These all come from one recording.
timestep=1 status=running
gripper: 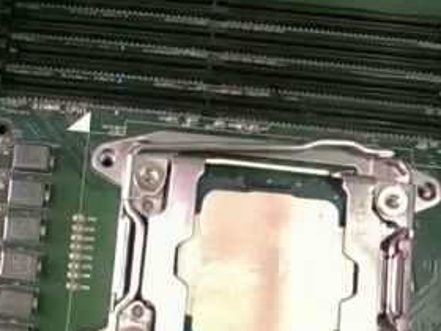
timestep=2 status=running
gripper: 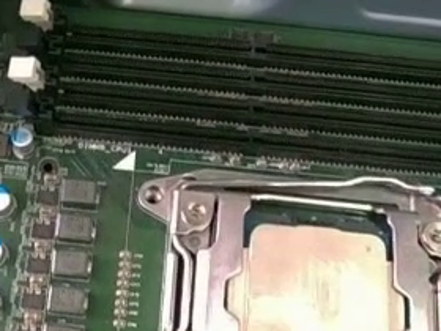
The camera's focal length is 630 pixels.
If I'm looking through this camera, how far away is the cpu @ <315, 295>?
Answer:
176 mm
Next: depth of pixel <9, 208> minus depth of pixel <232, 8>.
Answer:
-38 mm
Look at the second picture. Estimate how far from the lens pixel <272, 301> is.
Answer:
174 mm
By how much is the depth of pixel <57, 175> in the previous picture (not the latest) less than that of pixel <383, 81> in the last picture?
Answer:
32 mm
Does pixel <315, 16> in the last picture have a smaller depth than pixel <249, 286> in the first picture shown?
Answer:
no
